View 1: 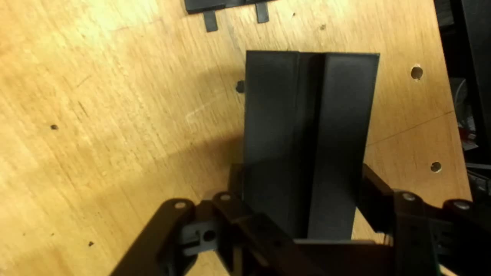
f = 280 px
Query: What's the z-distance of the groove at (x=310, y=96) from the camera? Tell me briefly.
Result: Its depth is about 143 mm.
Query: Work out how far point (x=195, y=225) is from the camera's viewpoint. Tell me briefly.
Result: About 111 mm from the camera.
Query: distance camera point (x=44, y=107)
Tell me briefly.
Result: It's 192 mm away.
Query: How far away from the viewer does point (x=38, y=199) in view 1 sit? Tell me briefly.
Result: Roughly 206 mm from the viewpoint.
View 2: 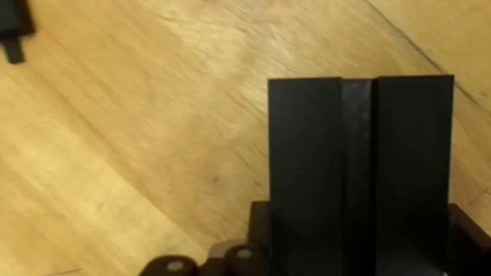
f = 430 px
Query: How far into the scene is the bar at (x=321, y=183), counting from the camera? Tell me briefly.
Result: Its depth is about 143 mm.
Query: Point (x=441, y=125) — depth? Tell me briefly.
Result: 144 mm from the camera.
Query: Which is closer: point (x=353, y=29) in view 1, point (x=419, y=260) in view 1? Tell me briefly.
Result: That's point (x=419, y=260) in view 1.
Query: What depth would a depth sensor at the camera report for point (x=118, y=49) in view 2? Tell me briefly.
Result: That's 232 mm.
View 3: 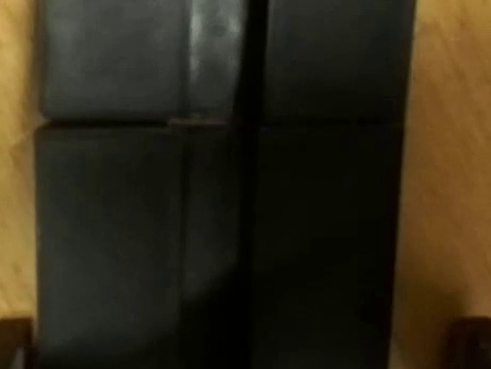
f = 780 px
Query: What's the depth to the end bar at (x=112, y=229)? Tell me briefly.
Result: Looks like 136 mm.
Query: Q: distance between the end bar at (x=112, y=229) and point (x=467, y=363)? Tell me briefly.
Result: About 74 mm.
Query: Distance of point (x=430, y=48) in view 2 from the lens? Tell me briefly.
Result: Roughly 212 mm.
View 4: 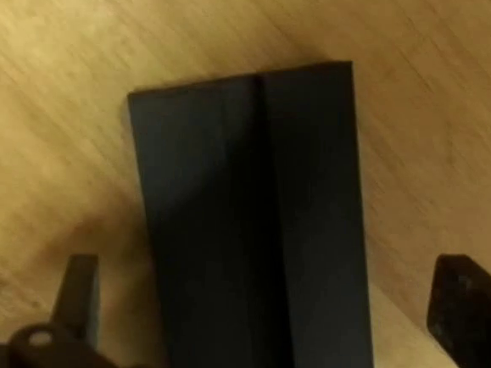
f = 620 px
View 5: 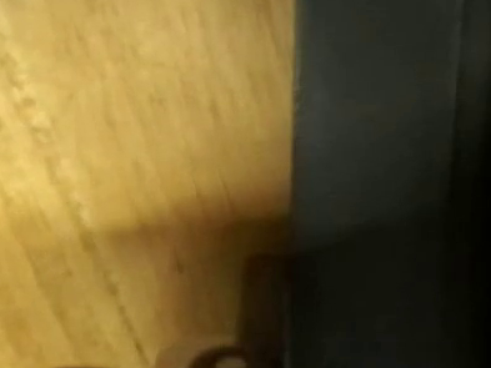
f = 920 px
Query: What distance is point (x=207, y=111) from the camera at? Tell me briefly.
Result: It's about 162 mm away.
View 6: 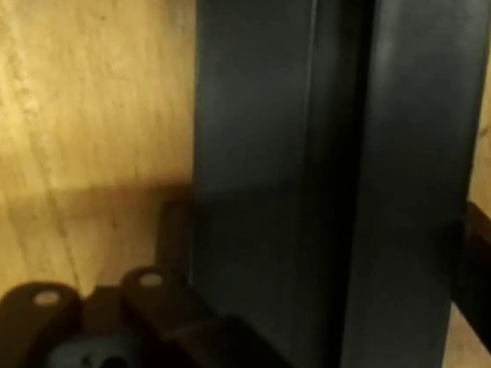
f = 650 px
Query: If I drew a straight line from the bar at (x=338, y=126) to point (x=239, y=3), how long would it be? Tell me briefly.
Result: My estimate is 37 mm.
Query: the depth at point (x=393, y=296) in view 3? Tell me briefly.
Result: It's roughly 152 mm from the lens.
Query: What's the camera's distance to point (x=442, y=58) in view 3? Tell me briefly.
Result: It's 161 mm away.
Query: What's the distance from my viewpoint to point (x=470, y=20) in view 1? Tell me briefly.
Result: 285 mm or so.
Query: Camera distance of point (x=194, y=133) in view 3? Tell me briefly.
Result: About 139 mm from the camera.
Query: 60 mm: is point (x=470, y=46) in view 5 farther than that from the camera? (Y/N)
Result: Y.
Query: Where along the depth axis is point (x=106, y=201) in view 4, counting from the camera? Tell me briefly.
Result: Depth: 188 mm.
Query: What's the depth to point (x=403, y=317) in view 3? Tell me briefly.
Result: Looks like 166 mm.
